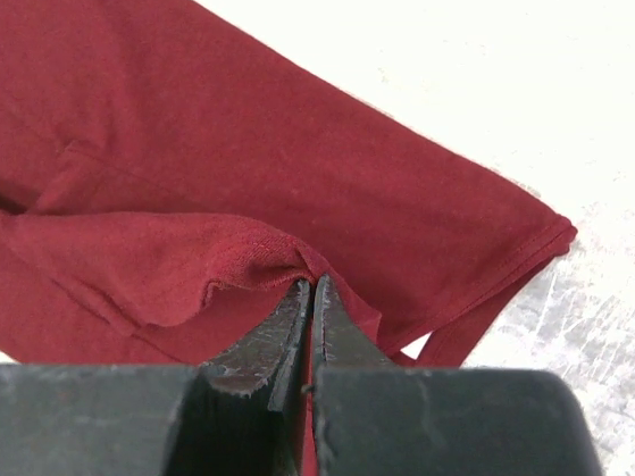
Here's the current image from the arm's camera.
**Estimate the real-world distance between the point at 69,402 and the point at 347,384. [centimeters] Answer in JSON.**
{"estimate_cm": 2.0}

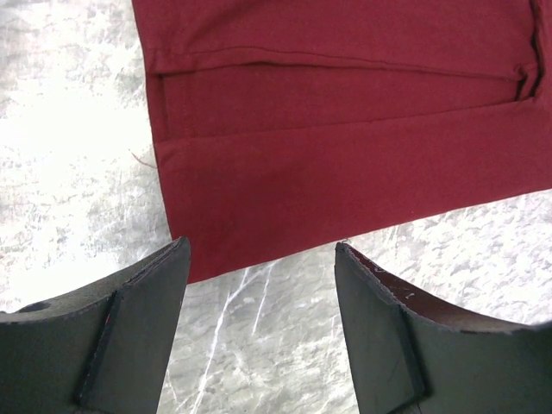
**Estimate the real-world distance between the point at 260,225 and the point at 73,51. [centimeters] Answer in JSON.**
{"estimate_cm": 16.8}

